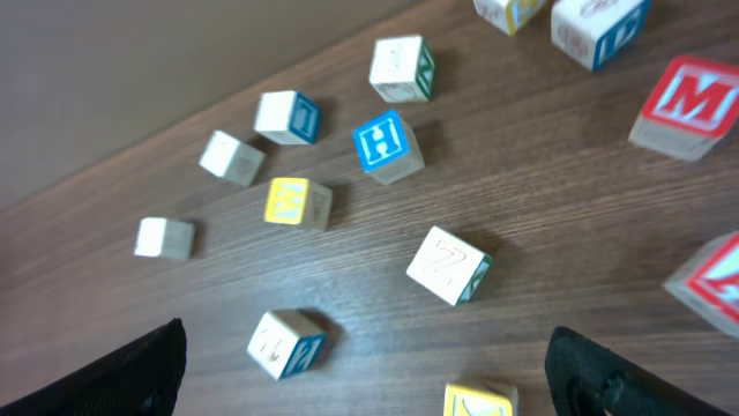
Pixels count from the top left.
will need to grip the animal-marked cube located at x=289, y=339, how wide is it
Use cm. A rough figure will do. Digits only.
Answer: 4
